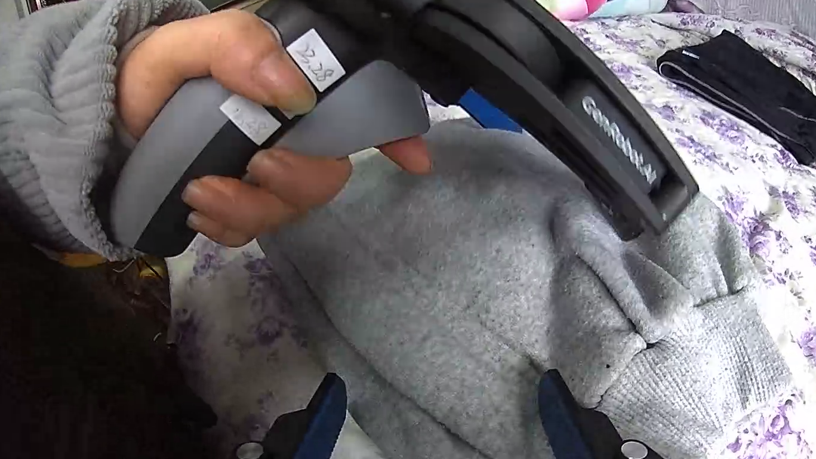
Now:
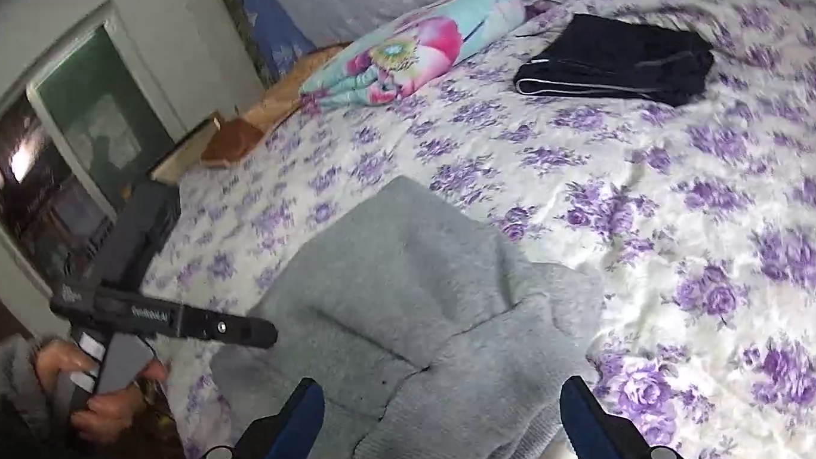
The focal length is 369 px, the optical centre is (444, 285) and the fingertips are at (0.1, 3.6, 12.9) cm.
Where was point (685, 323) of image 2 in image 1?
[804, 368]
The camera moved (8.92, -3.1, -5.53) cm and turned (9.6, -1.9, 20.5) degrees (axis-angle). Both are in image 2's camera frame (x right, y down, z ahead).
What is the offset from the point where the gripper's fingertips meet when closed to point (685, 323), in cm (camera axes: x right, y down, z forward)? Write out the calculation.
Match in image 1: (804, 368)
Lens distortion: too large to triangulate
Depth by eye ≈ 17.8 cm
Right of the camera ≈ 13.9 cm
Down from the camera ≈ 2.2 cm
Offset = (right, down, depth) - fingertips = (13.9, 2.2, 17.8) - (0.1, 3.6, 12.9) = (13.8, -1.4, 4.9) cm
Would the fingertips close on that exact spot? no
